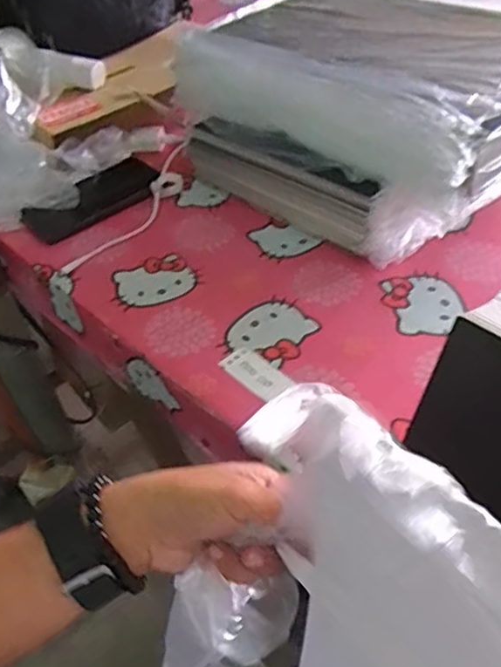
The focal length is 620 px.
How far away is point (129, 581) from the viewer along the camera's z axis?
0.332 metres

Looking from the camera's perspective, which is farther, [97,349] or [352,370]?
[97,349]

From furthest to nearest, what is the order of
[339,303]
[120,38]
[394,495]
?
[120,38] → [339,303] → [394,495]

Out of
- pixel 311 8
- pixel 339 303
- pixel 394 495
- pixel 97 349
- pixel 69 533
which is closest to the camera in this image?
pixel 394 495

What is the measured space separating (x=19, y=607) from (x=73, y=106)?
621 mm

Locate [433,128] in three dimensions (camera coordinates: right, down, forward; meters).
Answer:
(0.158, -0.176, 0.541)

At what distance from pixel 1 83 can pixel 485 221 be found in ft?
1.789

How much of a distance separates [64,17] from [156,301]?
49.0 cm

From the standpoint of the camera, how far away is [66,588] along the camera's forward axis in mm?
312

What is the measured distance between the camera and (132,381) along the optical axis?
2.034ft

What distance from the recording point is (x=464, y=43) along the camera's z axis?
25.86 inches

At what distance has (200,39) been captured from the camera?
704 mm

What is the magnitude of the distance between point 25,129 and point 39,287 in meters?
0.183

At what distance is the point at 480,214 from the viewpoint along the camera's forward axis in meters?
0.666

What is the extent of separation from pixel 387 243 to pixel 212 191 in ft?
0.781

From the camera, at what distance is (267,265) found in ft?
2.082

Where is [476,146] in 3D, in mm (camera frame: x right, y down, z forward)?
(192, -157, 529)

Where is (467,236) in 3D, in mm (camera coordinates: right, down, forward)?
(224, -99, 642)

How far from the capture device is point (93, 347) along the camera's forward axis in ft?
2.123

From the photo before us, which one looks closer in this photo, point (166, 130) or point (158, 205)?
point (158, 205)

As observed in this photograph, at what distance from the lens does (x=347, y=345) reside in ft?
1.797

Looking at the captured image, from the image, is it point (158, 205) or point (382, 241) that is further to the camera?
point (158, 205)

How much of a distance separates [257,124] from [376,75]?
0.154 meters
